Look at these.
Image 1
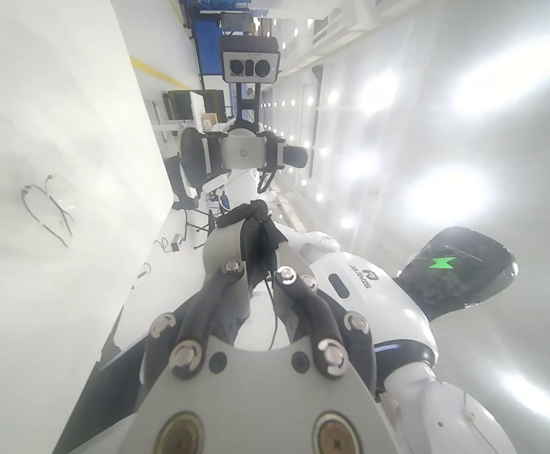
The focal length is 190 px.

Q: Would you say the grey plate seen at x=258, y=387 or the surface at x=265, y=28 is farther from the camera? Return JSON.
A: {"value": "surface at x=265, y=28"}
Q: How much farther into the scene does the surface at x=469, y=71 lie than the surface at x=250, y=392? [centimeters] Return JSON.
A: {"value_cm": 285}
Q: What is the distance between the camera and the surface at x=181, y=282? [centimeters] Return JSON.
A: {"value_cm": 261}
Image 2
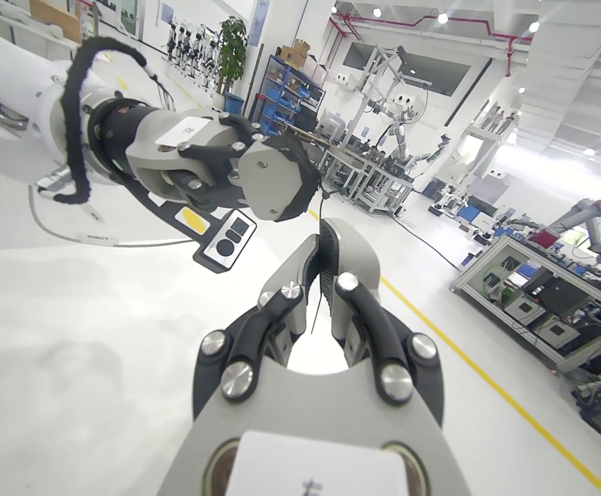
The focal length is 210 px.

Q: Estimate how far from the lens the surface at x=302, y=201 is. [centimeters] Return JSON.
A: {"value_cm": 15}
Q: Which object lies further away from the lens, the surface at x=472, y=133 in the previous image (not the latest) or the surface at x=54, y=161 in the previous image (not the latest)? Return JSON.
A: {"value": "surface at x=472, y=133 in the previous image (not the latest)"}
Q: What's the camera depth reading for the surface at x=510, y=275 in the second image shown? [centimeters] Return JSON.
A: {"value_cm": 244}
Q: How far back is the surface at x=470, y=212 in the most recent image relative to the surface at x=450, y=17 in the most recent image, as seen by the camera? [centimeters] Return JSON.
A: {"value_cm": 139}
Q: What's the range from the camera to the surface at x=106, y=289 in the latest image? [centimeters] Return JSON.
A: {"value_cm": 33}
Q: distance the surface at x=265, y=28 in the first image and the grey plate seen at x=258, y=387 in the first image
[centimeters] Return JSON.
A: {"value_cm": 763}
